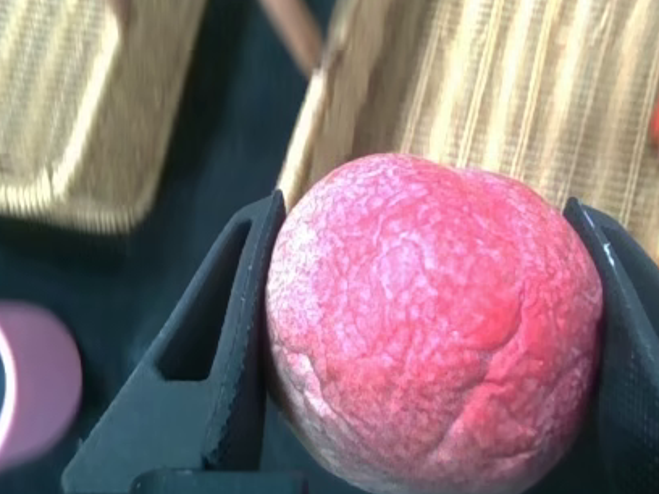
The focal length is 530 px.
farthest of the spot at column 330, row 289 and the spot at column 128, row 294: the spot at column 128, row 294
lens-to-spot at column 18, row 94 distance: 0.346 metres
farther target (the spot at column 315, row 251, the spot at column 230, row 78): the spot at column 230, row 78
the spot at column 286, row 299 depth value: 0.097 metres
